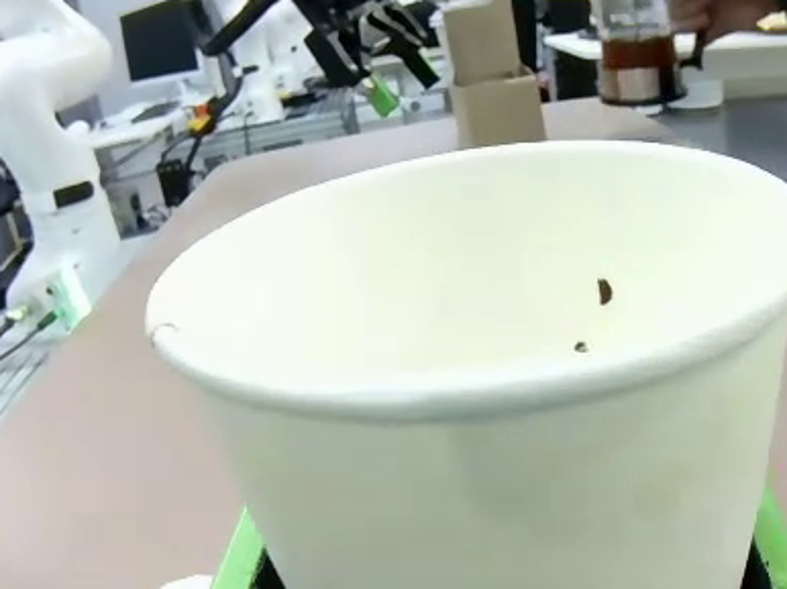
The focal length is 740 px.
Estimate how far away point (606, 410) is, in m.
0.065
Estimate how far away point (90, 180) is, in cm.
86.5
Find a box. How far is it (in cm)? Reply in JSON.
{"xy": [496, 111], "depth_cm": 77.9}
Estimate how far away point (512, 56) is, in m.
0.843
